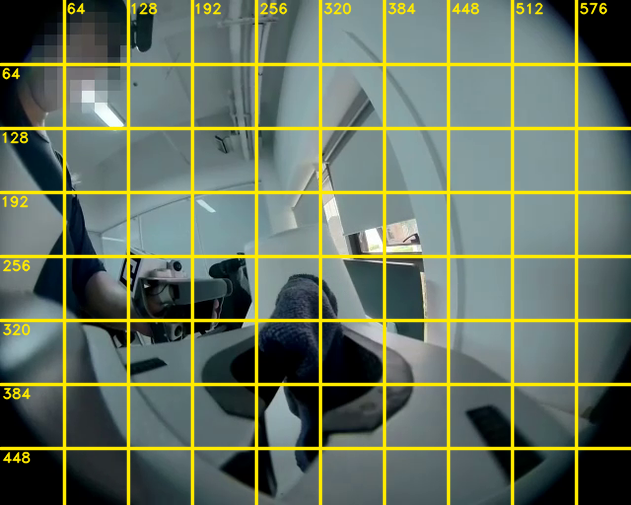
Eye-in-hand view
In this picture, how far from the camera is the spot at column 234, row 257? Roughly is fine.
223cm.
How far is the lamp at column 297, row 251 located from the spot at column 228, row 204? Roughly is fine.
259cm or so.
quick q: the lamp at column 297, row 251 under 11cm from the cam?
no
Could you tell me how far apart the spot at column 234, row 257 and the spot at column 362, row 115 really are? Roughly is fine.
About 239cm apart.
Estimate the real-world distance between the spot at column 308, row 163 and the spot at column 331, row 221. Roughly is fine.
About 54cm, straight-line.
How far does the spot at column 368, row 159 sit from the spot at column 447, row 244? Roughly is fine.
My estimate is 61cm.
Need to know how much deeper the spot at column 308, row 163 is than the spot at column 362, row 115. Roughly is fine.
The spot at column 308, row 163 is farther by 58cm.
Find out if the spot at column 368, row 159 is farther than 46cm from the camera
yes
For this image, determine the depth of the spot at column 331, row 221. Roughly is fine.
Its depth is about 124cm.
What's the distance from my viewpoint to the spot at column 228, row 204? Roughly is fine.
220cm, roughly.
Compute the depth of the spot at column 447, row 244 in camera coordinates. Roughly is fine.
Roughly 28cm.
